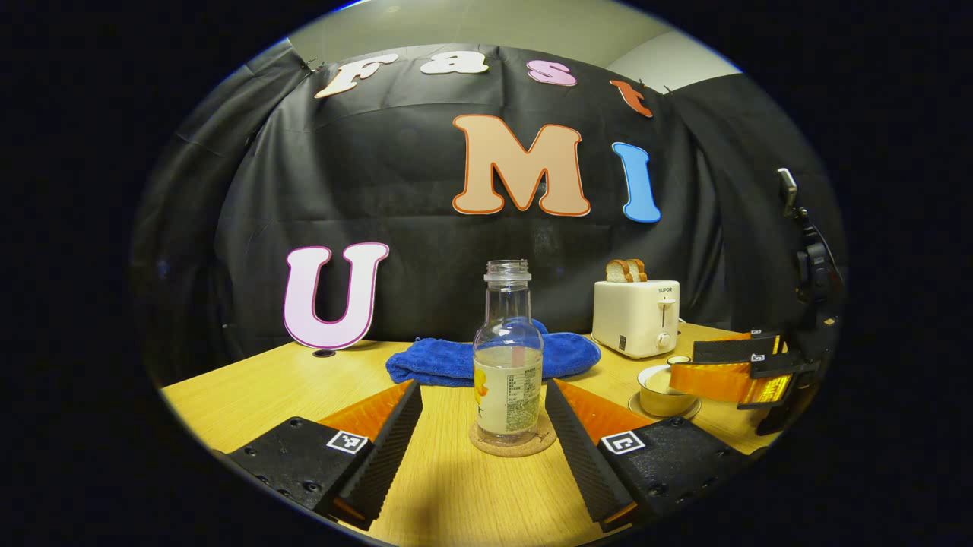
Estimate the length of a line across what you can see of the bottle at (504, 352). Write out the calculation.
True size ≈ 5.2 cm
Edge pixels: (473, 352), (542, 352)
Size in pixels = 542 - 473 = 69 px
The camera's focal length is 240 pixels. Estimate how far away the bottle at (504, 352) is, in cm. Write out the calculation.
Depth = focal length × true size / size in pixels = 240 × 5.2 / 69 = 18.1 cm
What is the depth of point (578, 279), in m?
0.605
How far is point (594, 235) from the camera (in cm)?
59.2
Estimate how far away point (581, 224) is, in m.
0.591
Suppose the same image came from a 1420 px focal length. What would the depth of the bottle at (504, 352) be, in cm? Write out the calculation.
Depth = focal length × true size / size in pixels = 1420 × 5.2 / 69 = 107.0 cm
